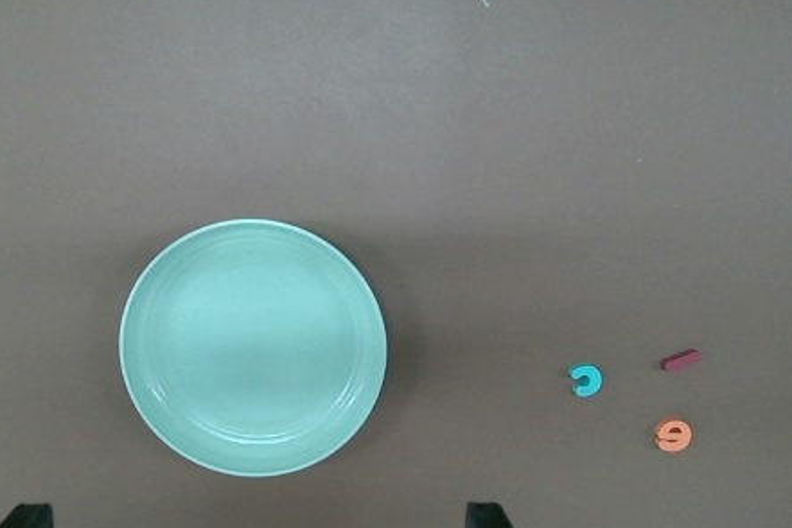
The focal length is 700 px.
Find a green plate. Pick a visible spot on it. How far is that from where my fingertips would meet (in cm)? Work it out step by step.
Where the fingertips would meet: at (261, 518), depth ≈ 16.4 cm
Green plate: at (254, 342), depth ≈ 53.2 cm
Ahead = object depth − fingertip depth = 53.2 − 16.4 = 36.8 cm
Right of the fingertips ≈ -2.9 cm
Down from the fingertips ≈ 0.4 cm
Distance = √(ahead² + right² + down²) = √(36.8² + (-2.9)² + 0.4²) = 36.9 cm
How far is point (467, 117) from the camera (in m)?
0.504
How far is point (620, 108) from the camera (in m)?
0.499
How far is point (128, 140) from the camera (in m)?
0.515
